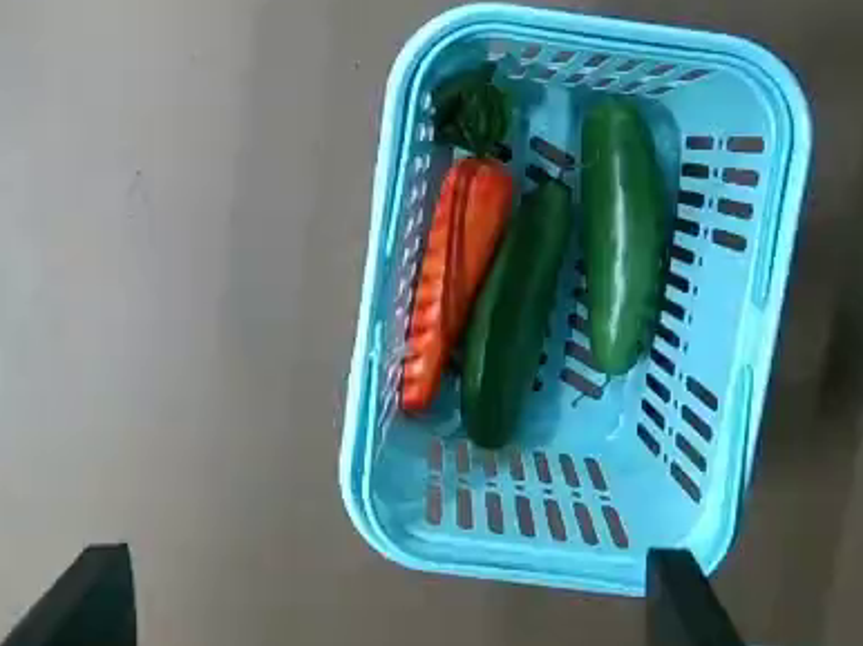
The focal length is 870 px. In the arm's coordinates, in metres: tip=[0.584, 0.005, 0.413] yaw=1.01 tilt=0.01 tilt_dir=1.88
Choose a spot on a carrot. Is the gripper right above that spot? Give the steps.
Carrot: pixel (472, 209)
Spot straight below the gripper: (427, 275)
Offset right in the picture ≈ 0.027 m
Offset up in the picture ≈ 0.041 m
Picture right, in the arm's axes = (cos(yaw), sin(yaw)) = (cos(1.01), sin(1.01)) = (0.532, 0.847)
Picture up, in the arm's axes = (-sin(yaw), cos(yaw)) = (-0.847, 0.532)
Move = offset right × picture right + offset up × picture up = 0.027 × (0.532, 0.847) + 0.041 × (-0.847, 0.532) = (-0.020, 0.045) m
Goal = tip + move = (0.584, 0.005) + (-0.020, 0.045) = (0.564, 0.050) m
Length of the move = √((-0.020)² + 0.045²) = 0.049 m
Lined up (within 0.02 m)? 0.049 ≥ 0.02, so no
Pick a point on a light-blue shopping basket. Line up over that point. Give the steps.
Light-blue shopping basket: pixel (615, 470)
Spot straight below the gripper: (427, 275)
Offset right in the picture ≈ 0.115 m
Offset up in the picture ≈ -0.124 m
Picture right, in the arm's axes = (cos(yaw), sin(yaw)) = (cos(1.01), sin(1.01)) = (0.532, 0.847)
Picture up, in the arm's axes = (-sin(yaw), cos(yaw)) = (-0.847, 0.532)
Move = offset right × picture right + offset up × picture up = 0.115 × (0.532, 0.847) + (-0.124) × (-0.847, 0.532) = (0.166, 0.031) m
Goal = tip + move = (0.584, 0.005) + (0.166, 0.031) = (0.750, 0.036) m
Length of the move = √(0.166² + 0.031²) = 0.169 m
Lined up already (within 0.02 m)? 0.169 ≥ 0.02, so no
